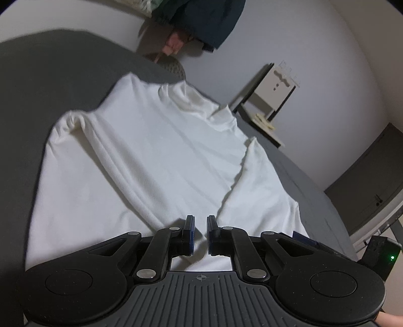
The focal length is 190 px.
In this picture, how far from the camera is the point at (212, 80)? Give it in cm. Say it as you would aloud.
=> One hundred fifty-three centimetres
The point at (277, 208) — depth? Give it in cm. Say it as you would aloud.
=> Thirty-two centimetres
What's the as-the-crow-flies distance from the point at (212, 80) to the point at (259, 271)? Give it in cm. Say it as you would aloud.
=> One hundred seventy-two centimetres
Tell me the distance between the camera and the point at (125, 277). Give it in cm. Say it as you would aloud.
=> Six centimetres
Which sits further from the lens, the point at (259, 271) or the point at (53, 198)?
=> The point at (53, 198)
